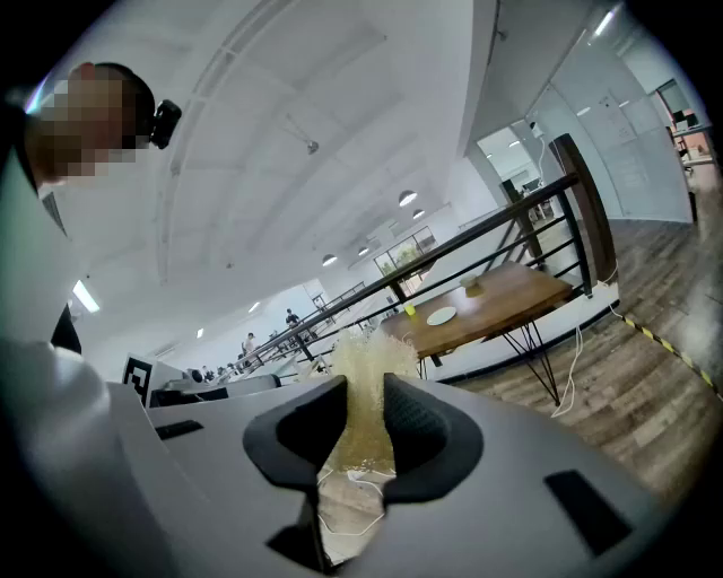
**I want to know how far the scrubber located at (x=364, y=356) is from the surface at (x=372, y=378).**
About 1.6 cm.

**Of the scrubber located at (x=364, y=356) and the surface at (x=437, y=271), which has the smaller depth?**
The scrubber located at (x=364, y=356).

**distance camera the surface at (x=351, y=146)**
About 301.3 cm.

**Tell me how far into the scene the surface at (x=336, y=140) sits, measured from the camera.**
About 270.5 cm.

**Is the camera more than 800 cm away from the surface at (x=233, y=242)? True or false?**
False.

